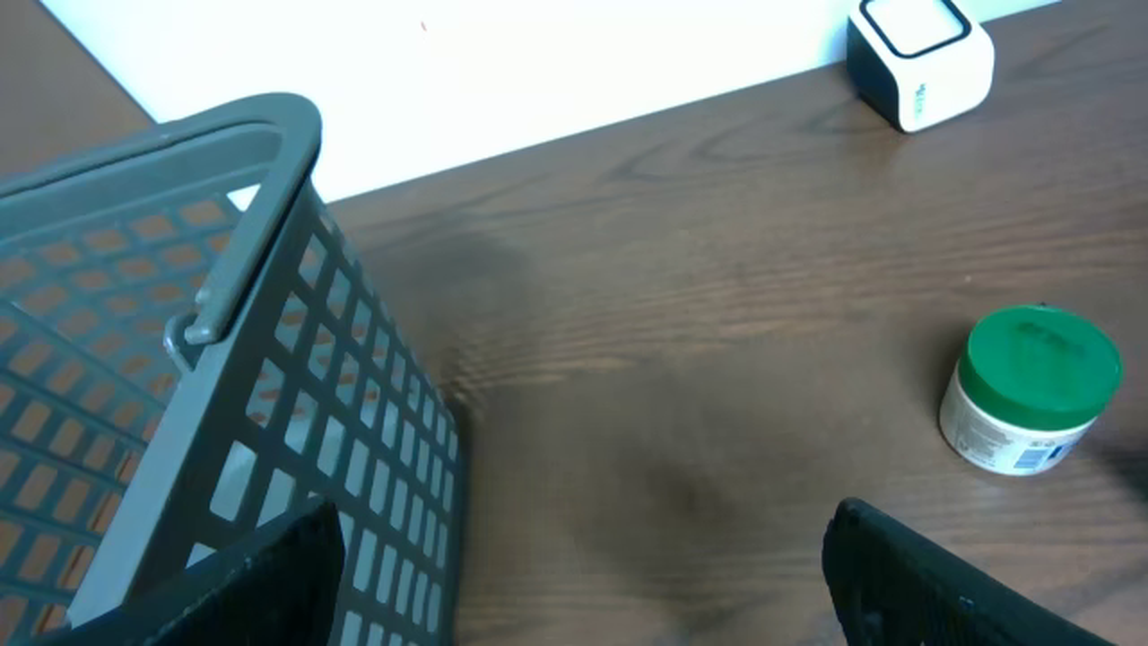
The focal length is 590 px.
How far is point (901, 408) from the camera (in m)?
0.39
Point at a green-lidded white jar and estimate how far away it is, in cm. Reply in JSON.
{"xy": [1034, 383], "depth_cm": 29.4}
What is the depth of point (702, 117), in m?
0.66
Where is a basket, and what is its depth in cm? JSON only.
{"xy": [205, 410], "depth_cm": 17.4}
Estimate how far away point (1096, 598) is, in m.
0.30
